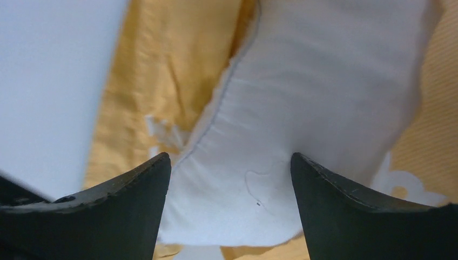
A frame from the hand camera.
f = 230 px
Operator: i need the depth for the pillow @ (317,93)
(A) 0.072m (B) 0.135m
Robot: B
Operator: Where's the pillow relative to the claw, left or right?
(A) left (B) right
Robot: B
